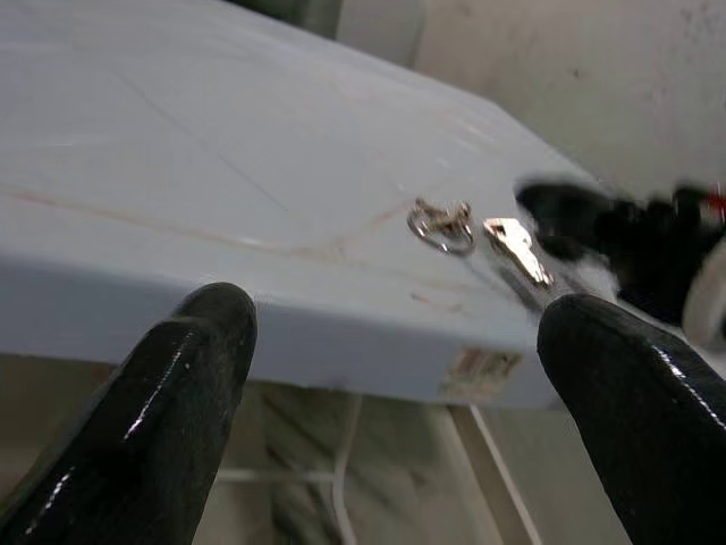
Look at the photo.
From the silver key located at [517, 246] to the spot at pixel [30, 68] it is 29.8 centimetres.
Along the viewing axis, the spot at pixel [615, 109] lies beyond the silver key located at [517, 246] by 59.2 centimetres.
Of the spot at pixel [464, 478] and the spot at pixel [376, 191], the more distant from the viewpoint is the spot at pixel [464, 478].
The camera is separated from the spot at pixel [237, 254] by 17.6 centimetres.
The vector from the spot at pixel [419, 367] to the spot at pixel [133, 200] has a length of 13.6 centimetres.
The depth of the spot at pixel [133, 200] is 17.9 centimetres.
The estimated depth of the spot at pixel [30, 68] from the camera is 24.8 centimetres.
